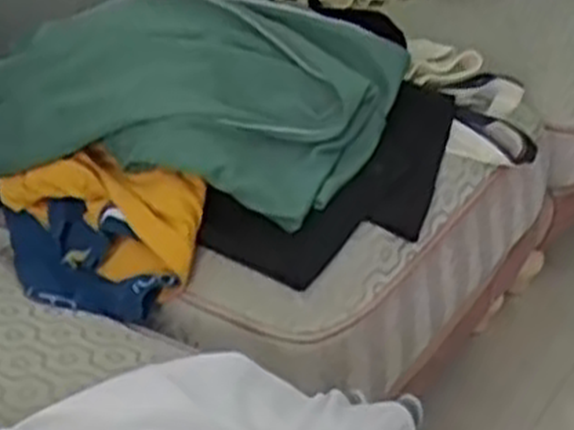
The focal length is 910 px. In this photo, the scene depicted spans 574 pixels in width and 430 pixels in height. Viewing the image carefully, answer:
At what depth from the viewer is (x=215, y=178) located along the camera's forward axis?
852 millimetres

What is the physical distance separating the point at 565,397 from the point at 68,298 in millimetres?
696

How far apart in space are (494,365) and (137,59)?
0.64 meters

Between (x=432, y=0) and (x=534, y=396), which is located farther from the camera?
(x=432, y=0)

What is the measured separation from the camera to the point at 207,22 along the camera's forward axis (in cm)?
94.5

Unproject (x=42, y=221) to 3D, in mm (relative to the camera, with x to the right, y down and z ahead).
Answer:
(-243, 6, 925)

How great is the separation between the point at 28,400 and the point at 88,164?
0.26 m

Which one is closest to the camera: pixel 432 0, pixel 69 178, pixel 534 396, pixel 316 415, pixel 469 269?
pixel 316 415

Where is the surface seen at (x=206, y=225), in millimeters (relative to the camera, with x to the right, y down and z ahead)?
(-77, 10, 879)

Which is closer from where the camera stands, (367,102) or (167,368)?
(167,368)

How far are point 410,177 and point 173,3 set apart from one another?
11.99 inches

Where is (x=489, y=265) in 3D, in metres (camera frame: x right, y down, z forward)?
(0.238, 0.059, 1.056)

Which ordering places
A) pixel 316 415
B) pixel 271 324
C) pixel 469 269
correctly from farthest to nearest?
pixel 469 269, pixel 271 324, pixel 316 415

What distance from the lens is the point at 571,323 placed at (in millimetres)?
1279

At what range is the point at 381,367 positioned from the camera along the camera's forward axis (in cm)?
87.7

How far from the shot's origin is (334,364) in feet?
2.75

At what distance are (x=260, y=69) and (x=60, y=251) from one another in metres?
0.27

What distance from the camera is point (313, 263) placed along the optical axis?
0.84m

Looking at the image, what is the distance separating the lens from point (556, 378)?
1216 millimetres

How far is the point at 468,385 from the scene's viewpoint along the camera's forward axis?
1.15m

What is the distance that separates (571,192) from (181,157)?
623 millimetres

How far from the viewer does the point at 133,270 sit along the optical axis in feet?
2.84

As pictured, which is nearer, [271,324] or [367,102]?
[271,324]
